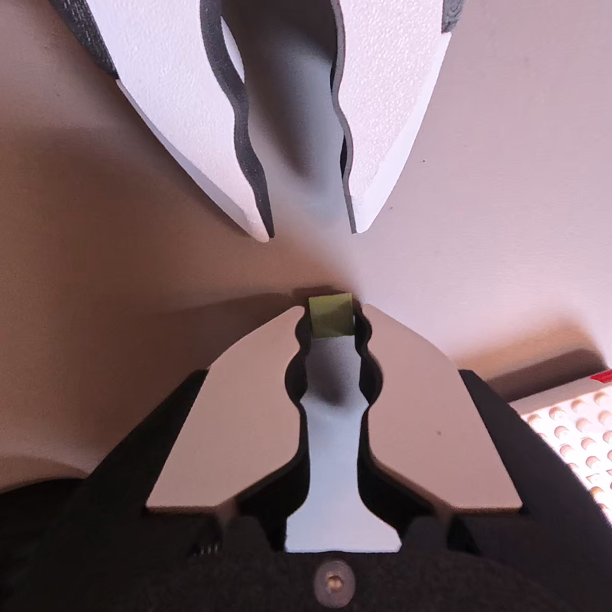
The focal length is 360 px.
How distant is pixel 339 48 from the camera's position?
0.271ft

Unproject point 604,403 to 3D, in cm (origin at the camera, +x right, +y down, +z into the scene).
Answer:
(10.6, 3.5, 11.5)

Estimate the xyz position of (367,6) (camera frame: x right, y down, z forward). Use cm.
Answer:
(1.3, -6.0, 7.7)

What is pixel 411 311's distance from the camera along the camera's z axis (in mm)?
143

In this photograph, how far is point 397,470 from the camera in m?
0.065

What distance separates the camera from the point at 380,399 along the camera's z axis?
0.271ft

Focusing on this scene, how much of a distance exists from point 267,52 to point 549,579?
0.166 metres

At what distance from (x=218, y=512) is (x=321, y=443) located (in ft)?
0.326

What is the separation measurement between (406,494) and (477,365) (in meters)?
0.097

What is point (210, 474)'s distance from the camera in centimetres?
6.8

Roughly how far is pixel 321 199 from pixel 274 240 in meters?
0.024

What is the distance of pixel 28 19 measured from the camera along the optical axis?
0.144m

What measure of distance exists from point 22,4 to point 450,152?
0.161 m

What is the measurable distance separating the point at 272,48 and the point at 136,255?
9.3cm

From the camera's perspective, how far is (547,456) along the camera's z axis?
6.6 centimetres

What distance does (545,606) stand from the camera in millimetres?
42

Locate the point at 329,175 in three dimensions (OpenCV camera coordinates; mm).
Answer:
(10, -49, 140)

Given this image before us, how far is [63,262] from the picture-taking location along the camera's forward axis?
156 millimetres
